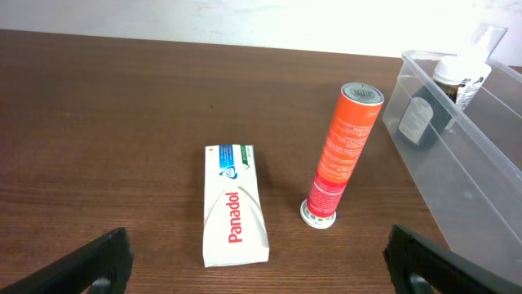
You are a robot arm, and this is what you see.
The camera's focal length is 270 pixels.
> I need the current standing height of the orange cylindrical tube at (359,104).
Around 13.7 centimetres.
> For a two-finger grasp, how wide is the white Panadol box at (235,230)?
Around 4.7 centimetres.
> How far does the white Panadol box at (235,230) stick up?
Around 3.0 centimetres.
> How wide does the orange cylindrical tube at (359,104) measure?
Around 2.6 centimetres.
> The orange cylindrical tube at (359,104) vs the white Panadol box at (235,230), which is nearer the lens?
The orange cylindrical tube.
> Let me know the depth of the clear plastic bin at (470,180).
Around 23.0 centimetres.
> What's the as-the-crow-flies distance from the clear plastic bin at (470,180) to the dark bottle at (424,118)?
Around 9.3 centimetres.
